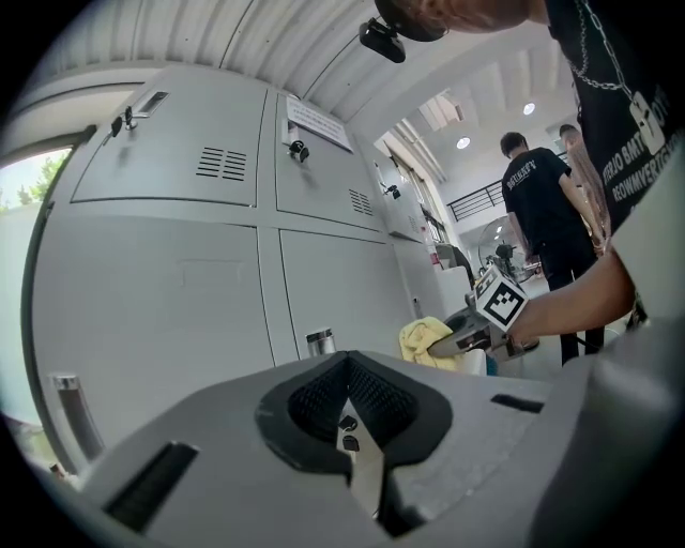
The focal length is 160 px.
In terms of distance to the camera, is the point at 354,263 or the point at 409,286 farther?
the point at 409,286

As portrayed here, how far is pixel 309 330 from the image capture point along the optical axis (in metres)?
0.203

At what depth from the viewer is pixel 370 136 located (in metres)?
1.272

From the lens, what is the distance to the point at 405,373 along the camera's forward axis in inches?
2.78

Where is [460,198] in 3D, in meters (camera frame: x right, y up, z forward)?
(3.858, 2.442, 4.376)

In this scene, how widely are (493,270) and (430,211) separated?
4541 mm

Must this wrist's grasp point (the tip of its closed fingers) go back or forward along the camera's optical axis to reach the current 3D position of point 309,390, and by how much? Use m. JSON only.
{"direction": "back", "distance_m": 0.047}

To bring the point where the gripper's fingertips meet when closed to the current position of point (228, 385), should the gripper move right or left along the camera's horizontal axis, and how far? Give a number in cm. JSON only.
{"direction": "left", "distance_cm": 5.9}

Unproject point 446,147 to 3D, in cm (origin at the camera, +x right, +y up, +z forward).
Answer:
(319.6, 388.9, 375.2)

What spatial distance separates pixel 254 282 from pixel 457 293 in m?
0.869

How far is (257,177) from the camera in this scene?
0.677 ft

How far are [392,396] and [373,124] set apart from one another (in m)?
1.799

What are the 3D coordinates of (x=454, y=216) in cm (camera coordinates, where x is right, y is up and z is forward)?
(376.7, 190.3, 472.3)

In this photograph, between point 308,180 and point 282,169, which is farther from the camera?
point 308,180

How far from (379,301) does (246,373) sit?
0.817ft

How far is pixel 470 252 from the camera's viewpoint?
14.970 feet

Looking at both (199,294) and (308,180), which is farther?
(308,180)

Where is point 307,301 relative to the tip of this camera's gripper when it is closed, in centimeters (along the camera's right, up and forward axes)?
(-5.6, 1.5, 10.2)

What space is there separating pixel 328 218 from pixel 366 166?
1.026 ft

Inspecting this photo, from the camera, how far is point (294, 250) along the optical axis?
220 mm

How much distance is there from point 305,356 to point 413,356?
23.5cm

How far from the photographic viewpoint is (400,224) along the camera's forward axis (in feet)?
1.511

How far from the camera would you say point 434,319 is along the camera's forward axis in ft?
0.977

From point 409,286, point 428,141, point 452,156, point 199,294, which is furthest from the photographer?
point 452,156

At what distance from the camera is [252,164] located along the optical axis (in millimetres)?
204

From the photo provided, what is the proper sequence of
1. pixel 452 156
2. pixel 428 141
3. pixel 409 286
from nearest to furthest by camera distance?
pixel 409 286
pixel 428 141
pixel 452 156

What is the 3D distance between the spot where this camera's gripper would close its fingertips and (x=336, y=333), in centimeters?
12.5
